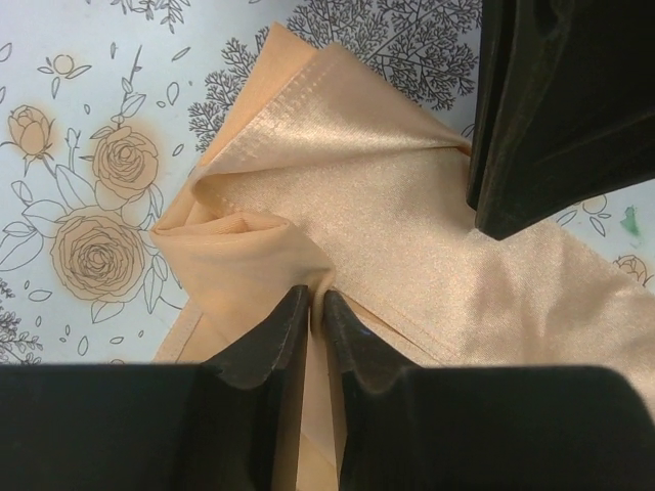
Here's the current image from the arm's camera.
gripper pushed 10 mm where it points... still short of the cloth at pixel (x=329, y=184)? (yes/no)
yes
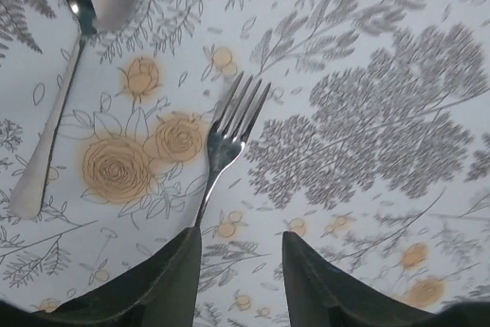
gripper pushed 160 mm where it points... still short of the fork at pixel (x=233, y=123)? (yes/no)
no
